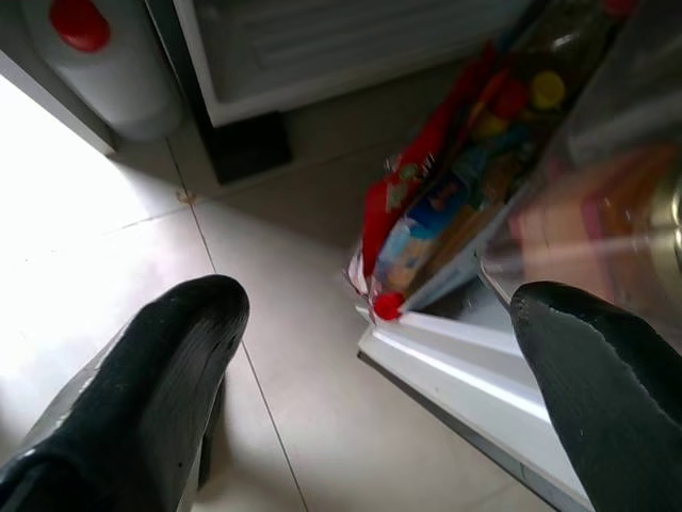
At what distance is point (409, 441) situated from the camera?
672mm

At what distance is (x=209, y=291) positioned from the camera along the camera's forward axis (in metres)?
0.09

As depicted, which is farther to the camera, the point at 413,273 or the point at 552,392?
the point at 413,273

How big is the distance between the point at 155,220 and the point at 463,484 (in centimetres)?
62.8

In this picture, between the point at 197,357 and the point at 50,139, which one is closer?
the point at 197,357

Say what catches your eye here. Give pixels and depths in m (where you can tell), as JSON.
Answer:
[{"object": "red cap", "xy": [80, 24], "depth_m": 0.398}, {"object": "colourful red-edged packet", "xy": [427, 225], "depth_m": 0.338}, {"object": "open fridge door shelf", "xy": [459, 362]}, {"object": "clear tub", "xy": [596, 225]}]

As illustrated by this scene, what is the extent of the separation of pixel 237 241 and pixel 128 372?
59.4 centimetres

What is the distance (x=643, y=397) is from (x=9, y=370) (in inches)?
28.42

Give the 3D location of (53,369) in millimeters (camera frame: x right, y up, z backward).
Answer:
(-393, -160, -585)

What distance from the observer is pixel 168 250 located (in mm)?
624

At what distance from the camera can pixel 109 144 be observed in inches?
23.20

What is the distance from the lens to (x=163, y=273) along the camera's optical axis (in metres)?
0.62

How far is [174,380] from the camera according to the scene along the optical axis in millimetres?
66

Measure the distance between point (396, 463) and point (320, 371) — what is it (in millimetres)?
189

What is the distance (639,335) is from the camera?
68 mm

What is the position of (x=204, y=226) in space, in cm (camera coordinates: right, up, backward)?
(-20.3, 3.7, -63.4)

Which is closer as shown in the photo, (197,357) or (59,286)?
(197,357)

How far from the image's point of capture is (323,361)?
2.144ft
